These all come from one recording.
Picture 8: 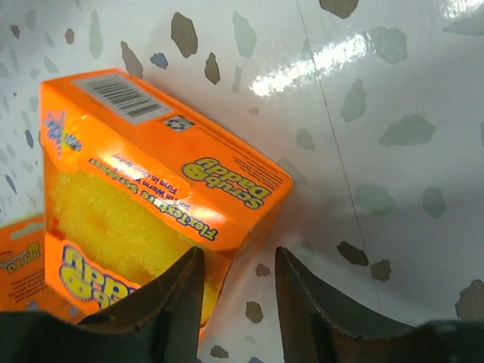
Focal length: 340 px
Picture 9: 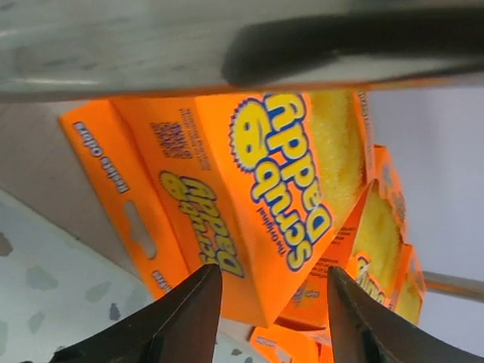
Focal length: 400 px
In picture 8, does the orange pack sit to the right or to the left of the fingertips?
Left
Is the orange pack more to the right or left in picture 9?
Left
